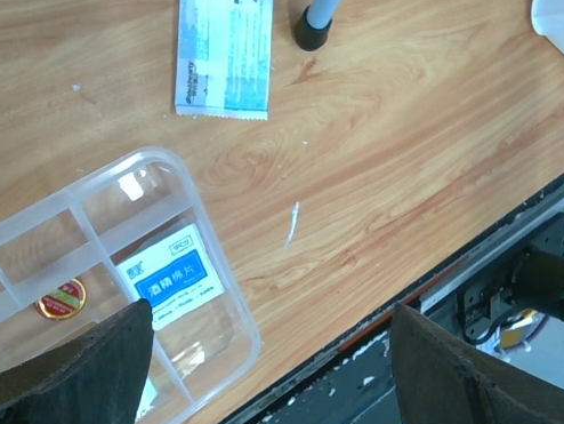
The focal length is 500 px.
end effector lateral offset to the blue-and-white pad packet at (226, 0) (centimeters; positive means right) = -2.5
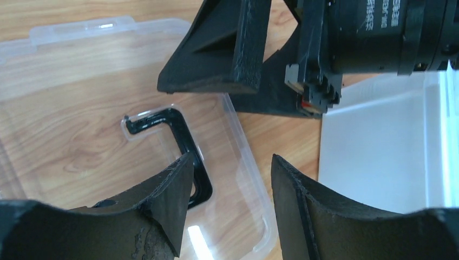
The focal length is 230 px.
end effector lateral offset to the lid at (80, 70) (centimeters; positive means right) = -11.5
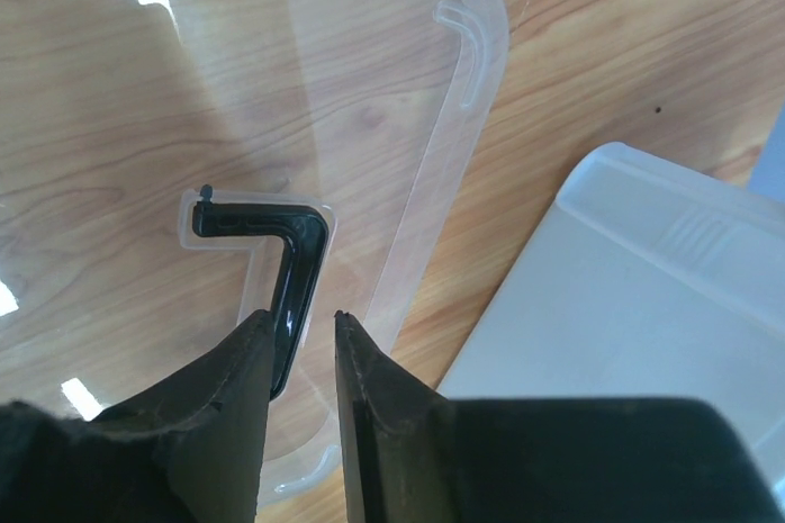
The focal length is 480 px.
end effector lateral offset to the black handle at (292, 222) (centimeters; use signs: + is right) = -0.3
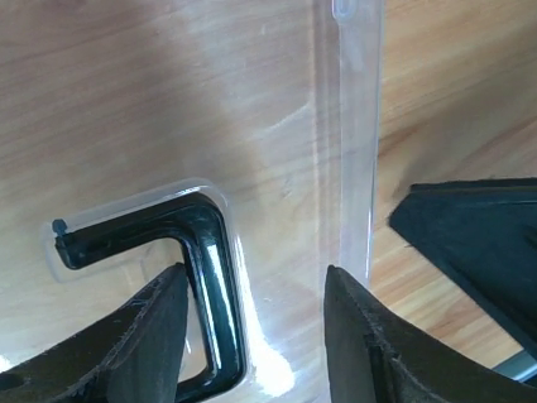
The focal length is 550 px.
end effector lateral offset to the lid at (4, 68) (centimeters; positive means right) = -5.4
